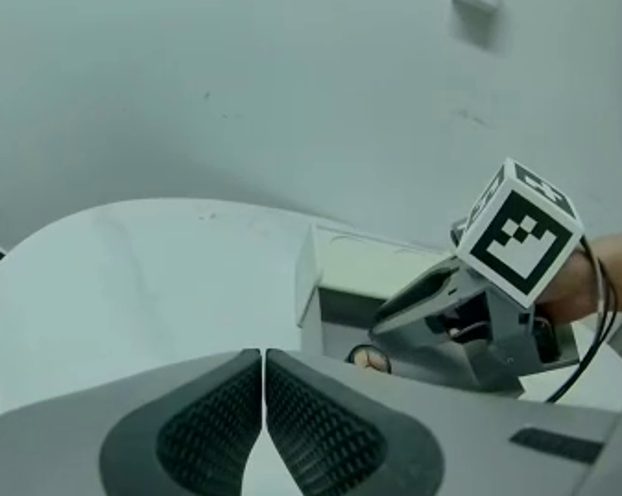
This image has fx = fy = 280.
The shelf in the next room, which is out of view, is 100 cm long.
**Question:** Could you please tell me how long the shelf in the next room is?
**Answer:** The shelf in the next room is 100 cm long.

**Question:** Between the box at pixel (375, 277) and the point at (285, 425), what's the distance (centimetres)? Number only.
**Answer:** 27.3

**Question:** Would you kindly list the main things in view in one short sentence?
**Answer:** There are two grippers, a black-and-white patterned cube, part of a person's arm, dark cables, an open white container and a white rounded table.

**Question:** Compute the norm of the vector from the point at (78, 354) to the point at (279, 382). Answer in centimetres. Number only.
**Answer:** 24.3

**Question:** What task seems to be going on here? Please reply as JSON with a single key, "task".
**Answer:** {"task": "using a gripper to reach into or handle an open white container"}

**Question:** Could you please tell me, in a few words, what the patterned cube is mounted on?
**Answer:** On the other gripper

